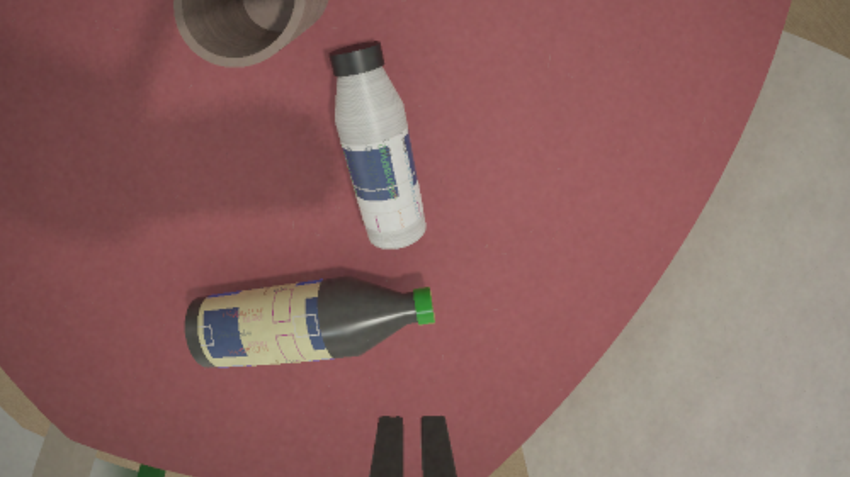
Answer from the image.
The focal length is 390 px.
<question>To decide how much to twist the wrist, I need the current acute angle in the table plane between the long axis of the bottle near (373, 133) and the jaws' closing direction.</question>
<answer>81 deg</answer>
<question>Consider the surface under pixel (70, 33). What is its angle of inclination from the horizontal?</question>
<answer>0 deg</answer>
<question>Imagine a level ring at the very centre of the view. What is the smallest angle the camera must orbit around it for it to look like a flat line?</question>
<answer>52 deg</answer>
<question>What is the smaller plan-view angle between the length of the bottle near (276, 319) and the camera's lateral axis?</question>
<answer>7 deg</answer>
